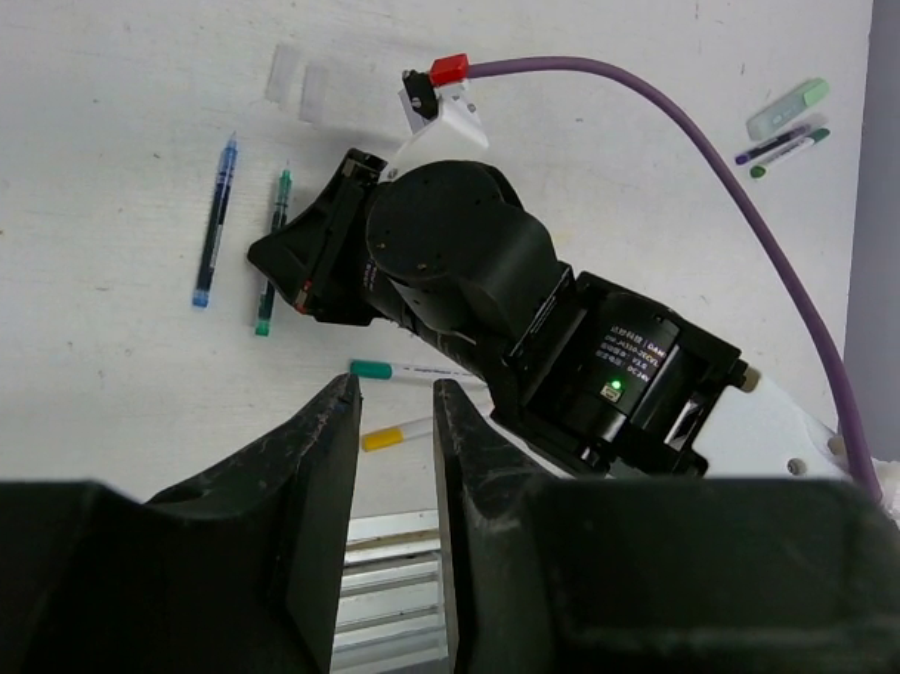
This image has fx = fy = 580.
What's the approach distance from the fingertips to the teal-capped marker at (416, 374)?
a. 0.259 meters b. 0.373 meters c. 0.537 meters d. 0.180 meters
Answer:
d
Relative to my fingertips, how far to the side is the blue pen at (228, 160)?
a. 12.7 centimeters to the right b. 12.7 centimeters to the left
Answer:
b
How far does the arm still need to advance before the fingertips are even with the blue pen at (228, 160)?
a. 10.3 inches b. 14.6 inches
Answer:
a
